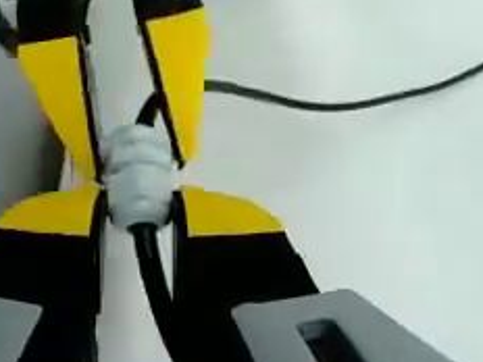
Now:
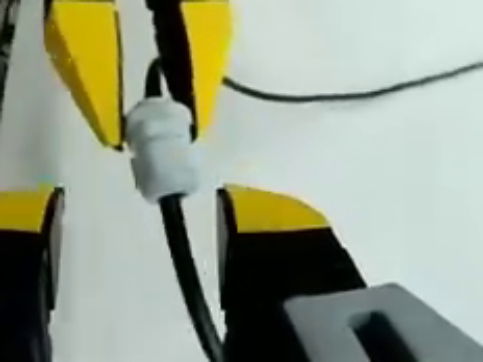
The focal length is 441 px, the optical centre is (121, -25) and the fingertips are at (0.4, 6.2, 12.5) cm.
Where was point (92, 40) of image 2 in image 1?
[56, 77]
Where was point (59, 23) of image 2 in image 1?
[24, 67]
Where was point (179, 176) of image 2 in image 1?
[140, 204]
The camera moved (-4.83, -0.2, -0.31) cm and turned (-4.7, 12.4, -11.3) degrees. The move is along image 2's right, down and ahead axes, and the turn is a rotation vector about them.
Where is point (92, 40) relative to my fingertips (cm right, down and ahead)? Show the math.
Same point in image 1: (56, 77)
Lens distortion: small
With the camera's turn undone = (56, 77) rotated by (4.7, -12.4, 11.3) degrees = (-61, 20)
Shift in x = -61 - 92 = -153 px
Pixels from centre = -61 - 121 = -182 px
Depth = (focal length * move right - pixels from centre * move ahead) / shift = (441 * (-4.83) - (-182) * (-0.31)) / (-153) = (-2130.03 - 56.42) / (-153) = -2186.45 / (-153) = 14.3 cm
Right of the camera = (x - centre x) * depth / focal length = (92 - 121) * 14.3 / 441 = -0.9 cm
Down from the camera = (y - centre y) * depth / focal length = (40 - (-25)) * 14.3 / 441 = 2.1 cm
From the fingertips = (right, down, depth) - fingertips = (-0.9, 2.1, 14.3) - (0.4, 6.2, 12.5) = (-1.3, -4.1, 1.8) cm
Would closing now pinch that exact spot? no
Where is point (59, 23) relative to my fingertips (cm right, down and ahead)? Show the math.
Same point in image 1: (24, 67)
Lens distortion: small
With the camera's turn undone = (24, 67) rotated by (4.7, -12.4, 11.3) degrees = (-95, 4)
Shift in x = -95 - 59 = -154 px
Pixels from centre = -95 - 121 = -216 px
Depth = (focal length * move right - pixels from centre * move ahead) / shift = (441 * (-4.83) - (-216) * (-0.31)) / (-154) = (-2130.03 - 66.96) / (-154) = -2196.99 / (-154) = 14.3 cm
Right of the camera = (x - centre x) * depth / focal length = (59 - 121) * 14.3 / 441 = -2.0 cm
Down from the camera = (y - centre y) * depth / focal length = (23 - (-25)) * 14.3 / 441 = 1.6 cm
From the fingertips = (right, down, depth) - fingertips = (-2.0, 1.6, 14.3) - (0.4, 6.2, 12.5) = (-2.4, -4.6, 1.8) cm
Would closing now pinch that exact spot? no
